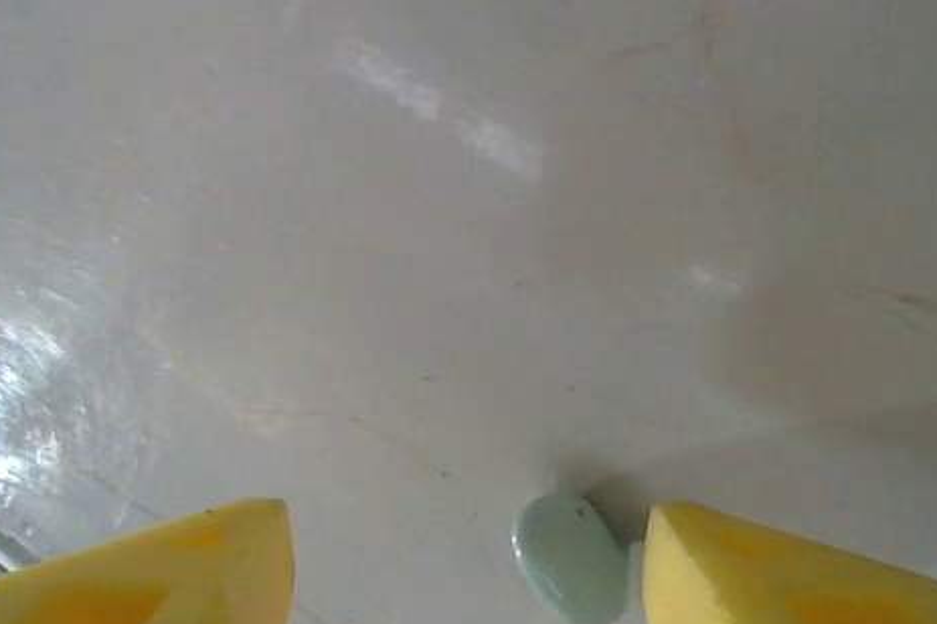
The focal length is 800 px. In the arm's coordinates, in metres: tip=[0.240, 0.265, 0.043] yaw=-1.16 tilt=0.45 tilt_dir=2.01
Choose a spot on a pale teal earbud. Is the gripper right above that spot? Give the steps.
Pale teal earbud: pixel (573, 562)
Where the gripper would land: (556, 395)
Error right in the image ≈ 0.008 m
Error up in the image ≈ -0.022 m
Image right, in the arm's axes = (cos(yaw), sin(yaw)) = (cos(-1.16), sin(-1.16)) = (0.399, -0.917)
Image up, in the arm's axes = (-sin(yaw), cos(yaw)) = (0.917, 0.399)
Move = error right × image right + error up × image up = 0.008 × (0.399, -0.917) + (-0.022) × (0.917, 0.399) = (-0.017, -0.016) m
New position = tip + move = (0.240, 0.265) + (-0.017, -0.016) = (0.223, 0.249) m
Distance to move = √((-0.017)² + (-0.016)²) = 0.023 m
Lined up (within 0.02 m)? 0.023 ≥ 0.02, so no
